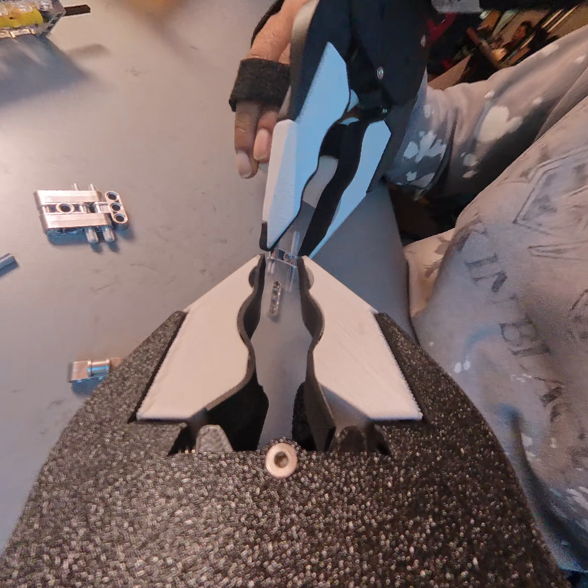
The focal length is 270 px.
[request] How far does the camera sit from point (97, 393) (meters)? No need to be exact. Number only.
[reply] 0.07
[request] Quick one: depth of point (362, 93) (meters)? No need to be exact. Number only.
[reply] 0.16
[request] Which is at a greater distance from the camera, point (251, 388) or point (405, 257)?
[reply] point (405, 257)
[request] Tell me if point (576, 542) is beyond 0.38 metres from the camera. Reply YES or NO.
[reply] NO.
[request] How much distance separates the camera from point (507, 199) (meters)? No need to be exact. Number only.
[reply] 0.25
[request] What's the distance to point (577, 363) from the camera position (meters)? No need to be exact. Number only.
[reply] 0.20
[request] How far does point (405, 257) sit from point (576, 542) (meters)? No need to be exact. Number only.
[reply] 0.28
